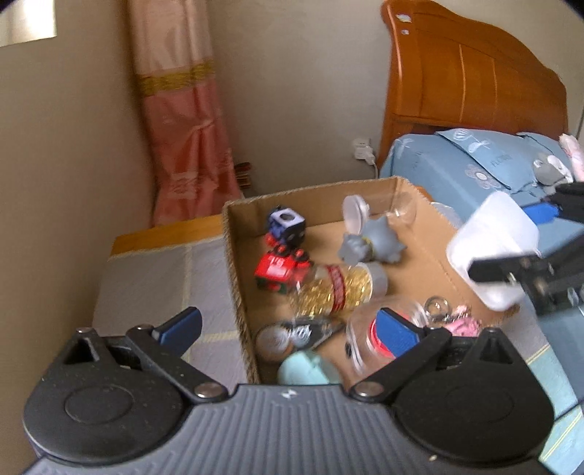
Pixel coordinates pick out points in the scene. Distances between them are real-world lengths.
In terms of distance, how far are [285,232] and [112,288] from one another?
240mm

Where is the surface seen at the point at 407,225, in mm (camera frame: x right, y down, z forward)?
(170, -28, 363)

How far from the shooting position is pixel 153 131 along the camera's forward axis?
67.8 cm

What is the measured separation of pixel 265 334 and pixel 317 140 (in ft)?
3.530

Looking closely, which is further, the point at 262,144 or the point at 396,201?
the point at 262,144

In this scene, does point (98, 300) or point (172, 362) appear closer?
point (172, 362)

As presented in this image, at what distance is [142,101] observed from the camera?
61.2cm

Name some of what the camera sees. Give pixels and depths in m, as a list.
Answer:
- wooden headboard (467, 73): 0.838 m
- cardboard box (310, 192): 0.337 m
- red toy truck (279, 270): 0.272 m
- white translucent plastic cup (493, 249): 0.138 m
- black cube (287, 223): 0.295 m
- grey cloth-covered low table (157, 278): 0.317 m

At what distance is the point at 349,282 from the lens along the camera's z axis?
0.812 feet

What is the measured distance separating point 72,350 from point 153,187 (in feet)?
2.709

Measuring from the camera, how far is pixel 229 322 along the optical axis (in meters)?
0.279

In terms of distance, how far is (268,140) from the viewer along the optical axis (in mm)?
1099

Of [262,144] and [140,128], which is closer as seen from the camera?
[140,128]

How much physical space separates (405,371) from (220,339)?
23.2 centimetres

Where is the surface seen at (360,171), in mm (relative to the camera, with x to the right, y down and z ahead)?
(361, -372, 1300)

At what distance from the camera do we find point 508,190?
2.263 feet

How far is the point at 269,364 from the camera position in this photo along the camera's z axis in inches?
8.92

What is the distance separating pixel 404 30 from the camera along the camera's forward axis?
2.411ft
